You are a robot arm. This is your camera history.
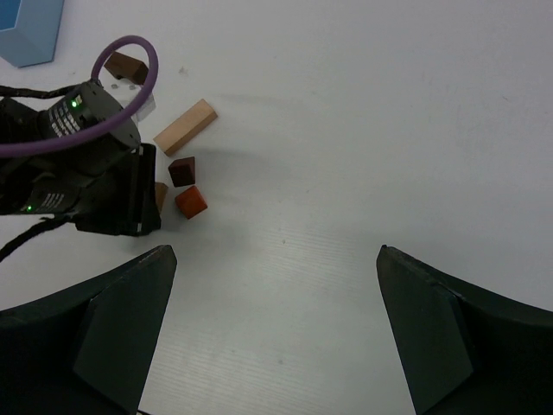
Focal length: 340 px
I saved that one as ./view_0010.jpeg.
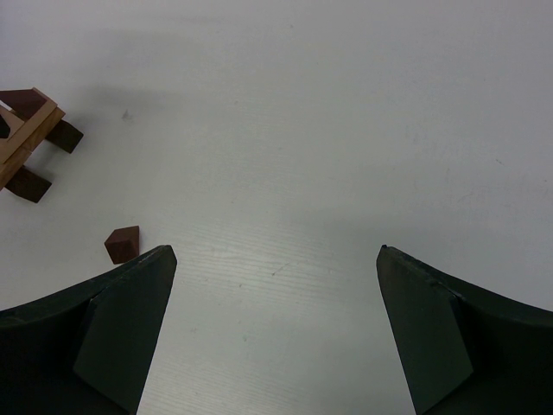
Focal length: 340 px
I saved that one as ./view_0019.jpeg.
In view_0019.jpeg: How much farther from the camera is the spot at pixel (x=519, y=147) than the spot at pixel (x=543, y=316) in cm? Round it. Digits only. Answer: 28
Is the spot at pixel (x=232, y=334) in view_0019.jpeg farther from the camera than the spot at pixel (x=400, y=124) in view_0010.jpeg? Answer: No.
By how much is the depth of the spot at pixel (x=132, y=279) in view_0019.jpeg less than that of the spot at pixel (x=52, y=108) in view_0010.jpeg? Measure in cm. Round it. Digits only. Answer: 12
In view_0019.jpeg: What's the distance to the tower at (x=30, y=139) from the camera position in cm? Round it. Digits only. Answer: 38
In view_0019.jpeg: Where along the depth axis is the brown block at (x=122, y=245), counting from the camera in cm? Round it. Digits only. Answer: 36
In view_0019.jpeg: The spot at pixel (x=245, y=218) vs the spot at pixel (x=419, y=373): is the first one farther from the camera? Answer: Yes.
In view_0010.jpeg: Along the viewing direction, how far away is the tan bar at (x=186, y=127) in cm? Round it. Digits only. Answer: 46
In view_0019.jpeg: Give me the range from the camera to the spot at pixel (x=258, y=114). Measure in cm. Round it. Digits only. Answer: 41
